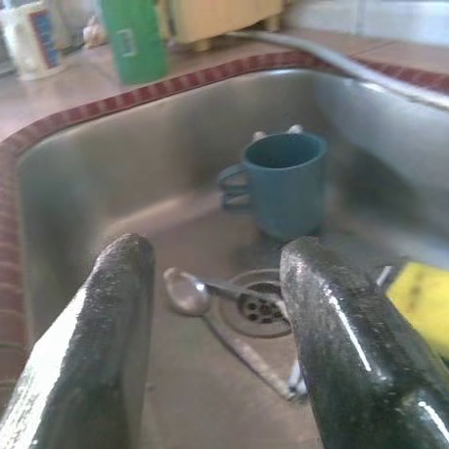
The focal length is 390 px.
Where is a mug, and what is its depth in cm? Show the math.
Location: (284, 198)
Edge pixels: (218, 183), (323, 186)
Apparent size = √((323 - 218)² + (186 - 183)²) = 105 px
Physical size ≈ 11.0 cm
Depth = focal length · physical size / apparent size = 390 · 11.0 / 105 = 40.9 cm
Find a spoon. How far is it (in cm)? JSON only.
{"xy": [190, 292], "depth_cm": 38.9}
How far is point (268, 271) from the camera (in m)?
0.398
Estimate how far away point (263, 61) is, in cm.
45.3
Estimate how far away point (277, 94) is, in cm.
44.6
